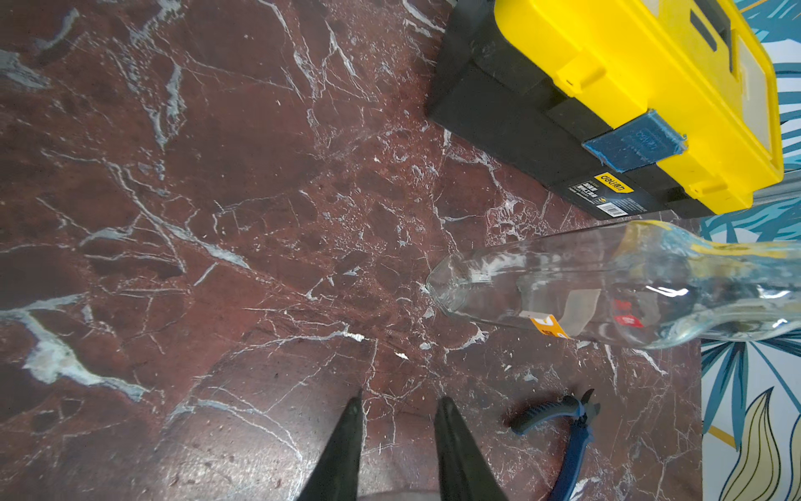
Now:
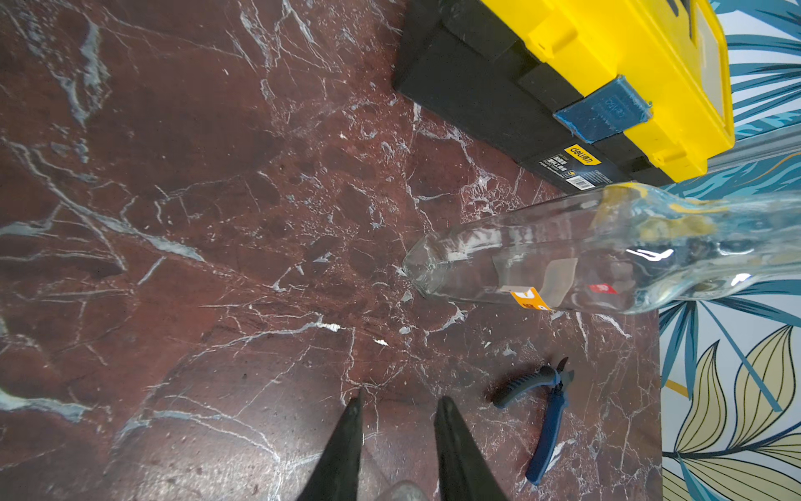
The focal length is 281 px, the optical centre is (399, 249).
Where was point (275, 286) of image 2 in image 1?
[308, 294]
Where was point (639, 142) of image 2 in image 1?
[673, 173]
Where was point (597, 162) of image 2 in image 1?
[630, 190]
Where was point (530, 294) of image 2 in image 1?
[548, 322]
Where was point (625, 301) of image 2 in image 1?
[646, 336]
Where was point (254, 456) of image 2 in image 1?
[280, 451]
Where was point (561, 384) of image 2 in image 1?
[585, 416]
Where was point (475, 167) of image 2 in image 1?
[502, 191]
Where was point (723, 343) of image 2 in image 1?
[777, 391]
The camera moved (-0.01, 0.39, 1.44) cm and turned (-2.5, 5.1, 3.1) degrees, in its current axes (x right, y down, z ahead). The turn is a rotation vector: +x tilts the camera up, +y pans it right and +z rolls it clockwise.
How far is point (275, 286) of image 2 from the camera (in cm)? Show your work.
In image 1: (308, 294)
Lens distortion: small
With the camera's turn undone = (308, 294) rotated by (2.5, -5.1, -3.1) degrees = (283, 288)
Shift in x = 283 − 275 = 8 px, too small to triangulate
Depth ≈ 22.9 cm
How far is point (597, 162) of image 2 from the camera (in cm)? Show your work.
In image 1: (630, 190)
Lens distortion: small
With the camera's turn undone = (630, 190) rotated by (2.5, -5.1, -3.1) degrees = (589, 170)
Shift in x = 589 − 597 = -8 px, too small to triangulate
Depth ≈ 34.8 cm
